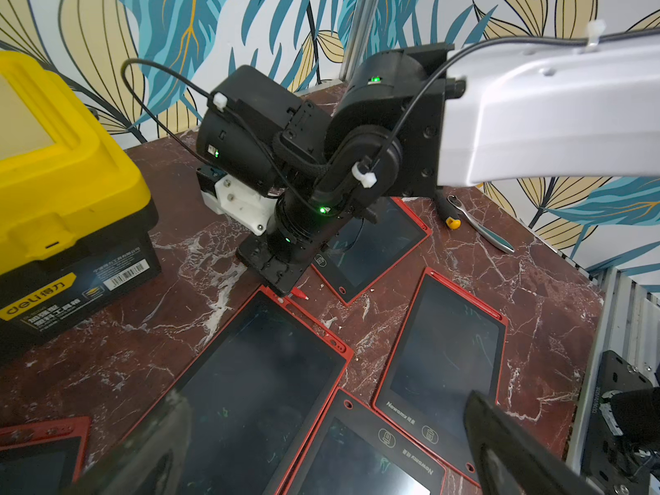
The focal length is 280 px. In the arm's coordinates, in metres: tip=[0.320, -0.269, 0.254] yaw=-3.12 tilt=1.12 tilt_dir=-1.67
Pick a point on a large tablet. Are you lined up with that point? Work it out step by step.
Large tablet: pixel (444, 361)
Going straight down, the gripper lands at: (269, 445)
Error right in the picture ≈ 0.219 m
Error up in the picture ≈ 0.088 m
Picture right, in the arm's axes = (cos(yaw), sin(yaw)) = (cos(-3.12), sin(-3.12)) = (-1.000, -0.022)
Picture up, in the arm's axes = (-sin(yaw), cos(yaw)) = (0.022, -1.000)
Move = error right · picture right + error up · picture up = 0.219 · (-1.000, -0.022) + 0.088 · (0.022, -1.000) = (-0.217, -0.093) m
Goal = tip + move = (0.320, -0.269) + (-0.217, -0.093) = (0.103, -0.362) m
Distance to move = √((-0.217)² + (-0.093)²) = 0.236 m
Lined up (within 0.02 m)? 0.236 ≥ 0.02, so no
